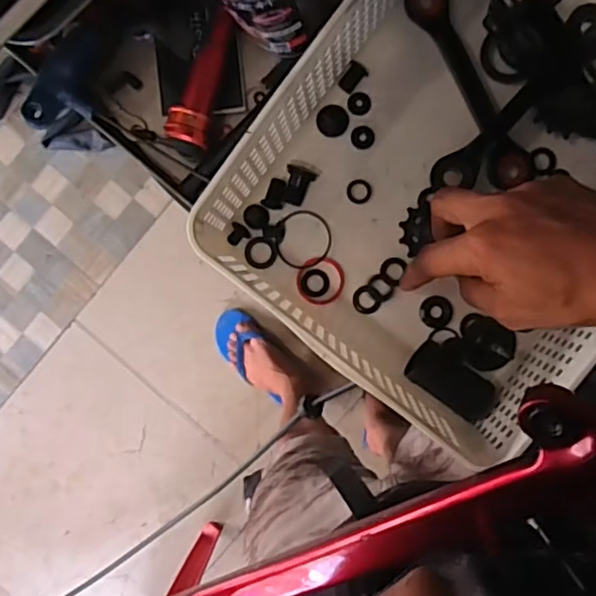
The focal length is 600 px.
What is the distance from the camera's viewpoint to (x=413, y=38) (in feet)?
1.391

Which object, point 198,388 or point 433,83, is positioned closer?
point 433,83

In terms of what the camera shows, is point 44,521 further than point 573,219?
Yes

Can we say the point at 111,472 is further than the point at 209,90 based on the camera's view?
Yes

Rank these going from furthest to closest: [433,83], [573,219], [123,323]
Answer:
[123,323]
[433,83]
[573,219]

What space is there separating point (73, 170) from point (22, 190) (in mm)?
121

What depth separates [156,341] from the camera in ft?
4.544

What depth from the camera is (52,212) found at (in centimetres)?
135.6

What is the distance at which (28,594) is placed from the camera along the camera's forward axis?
143.2 centimetres

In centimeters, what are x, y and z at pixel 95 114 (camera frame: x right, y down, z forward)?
(-15.0, -13.6, 44.9)

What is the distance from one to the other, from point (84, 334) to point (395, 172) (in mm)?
1124

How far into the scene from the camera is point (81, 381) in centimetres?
139.0

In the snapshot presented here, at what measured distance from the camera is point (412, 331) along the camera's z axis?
1.433 ft

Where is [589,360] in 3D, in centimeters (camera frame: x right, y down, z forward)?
(17.4, 3.7, 35.3)

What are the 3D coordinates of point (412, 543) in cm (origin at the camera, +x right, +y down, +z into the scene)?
(7.6, 16.1, 39.7)

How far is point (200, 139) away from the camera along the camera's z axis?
1.422 feet

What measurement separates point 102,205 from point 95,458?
1.870 feet

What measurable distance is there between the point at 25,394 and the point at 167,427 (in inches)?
12.91

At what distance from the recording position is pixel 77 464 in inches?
55.23

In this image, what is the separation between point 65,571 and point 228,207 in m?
1.301

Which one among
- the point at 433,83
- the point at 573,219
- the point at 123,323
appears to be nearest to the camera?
the point at 573,219

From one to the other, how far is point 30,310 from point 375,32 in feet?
3.864

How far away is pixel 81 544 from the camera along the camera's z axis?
140.3 cm
